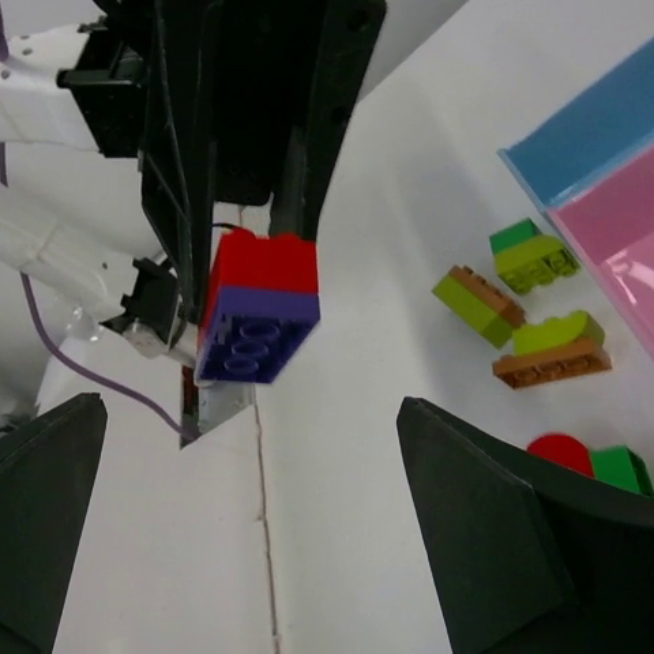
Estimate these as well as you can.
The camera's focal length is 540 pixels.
After turning this image a quarter turn clockwise, is the purple plastic brick at [258, 327] below or above the green brick at [619, 466]?
above
Which side of the green brick at [619, 466] do I nudge, right or left, so it ends up farther from the middle of the image?
left
To make the green brick at [619, 466] as far from the camera as the purple plastic brick at [258, 327], which way would the green brick at [619, 466] need to move, toward the camera or away from the camera?
toward the camera
